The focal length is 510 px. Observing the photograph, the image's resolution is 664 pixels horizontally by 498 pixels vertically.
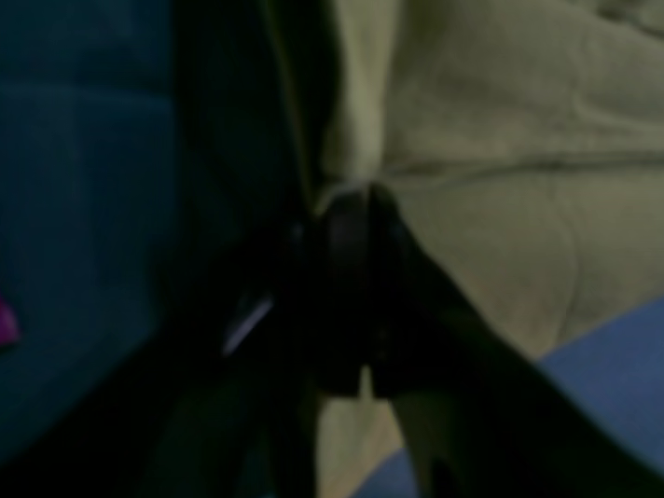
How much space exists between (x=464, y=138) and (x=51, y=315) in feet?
0.35

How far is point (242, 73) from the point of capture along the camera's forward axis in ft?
0.37

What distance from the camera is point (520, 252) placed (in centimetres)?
15.2

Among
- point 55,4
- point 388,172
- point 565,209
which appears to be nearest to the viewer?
point 55,4

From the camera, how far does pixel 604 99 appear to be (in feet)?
0.52

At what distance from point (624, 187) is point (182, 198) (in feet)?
0.48

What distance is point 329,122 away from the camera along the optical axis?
112 mm

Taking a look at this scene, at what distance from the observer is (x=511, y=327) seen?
15.7 cm

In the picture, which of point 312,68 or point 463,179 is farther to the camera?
point 463,179

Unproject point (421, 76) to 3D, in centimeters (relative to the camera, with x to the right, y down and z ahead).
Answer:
(2.2, -4.3, 12.7)

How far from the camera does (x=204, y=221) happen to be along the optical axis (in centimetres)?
11.4

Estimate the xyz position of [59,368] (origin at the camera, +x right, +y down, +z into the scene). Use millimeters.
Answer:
(-56, 25, 105)

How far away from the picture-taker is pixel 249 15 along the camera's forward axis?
0.358ft

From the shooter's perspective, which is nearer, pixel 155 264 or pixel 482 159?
pixel 155 264

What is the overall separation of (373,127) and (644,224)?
0.12 metres

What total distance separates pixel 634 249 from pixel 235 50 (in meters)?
0.15

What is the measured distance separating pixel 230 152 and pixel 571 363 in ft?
0.45

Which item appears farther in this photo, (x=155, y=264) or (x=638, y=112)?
(x=638, y=112)

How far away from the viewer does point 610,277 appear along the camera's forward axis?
0.566 ft

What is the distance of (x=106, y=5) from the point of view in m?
0.10

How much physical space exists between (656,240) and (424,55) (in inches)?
4.65

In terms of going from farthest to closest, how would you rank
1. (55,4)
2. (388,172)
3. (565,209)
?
1. (565,209)
2. (388,172)
3. (55,4)

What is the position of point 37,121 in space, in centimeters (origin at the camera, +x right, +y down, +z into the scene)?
(-5.6, -2.4, 9.7)
